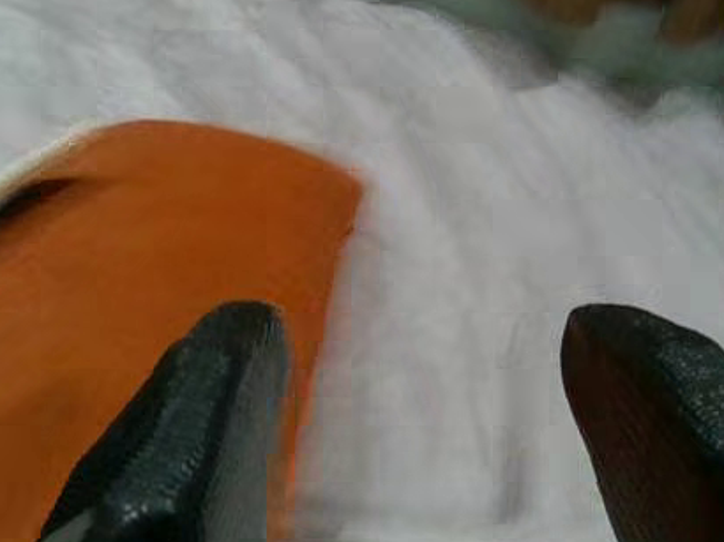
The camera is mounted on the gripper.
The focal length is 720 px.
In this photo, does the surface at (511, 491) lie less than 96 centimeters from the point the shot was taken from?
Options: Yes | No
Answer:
Yes
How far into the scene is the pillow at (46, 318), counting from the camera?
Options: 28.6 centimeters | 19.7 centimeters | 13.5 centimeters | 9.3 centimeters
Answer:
28.6 centimeters
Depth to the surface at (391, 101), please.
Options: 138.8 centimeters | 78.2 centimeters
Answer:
78.2 centimeters
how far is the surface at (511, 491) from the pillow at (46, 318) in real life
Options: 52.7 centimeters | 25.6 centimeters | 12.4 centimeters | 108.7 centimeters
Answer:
25.6 centimeters
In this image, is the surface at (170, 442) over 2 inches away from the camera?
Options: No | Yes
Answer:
Yes
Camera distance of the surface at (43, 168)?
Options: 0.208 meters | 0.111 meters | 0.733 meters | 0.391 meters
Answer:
0.391 meters
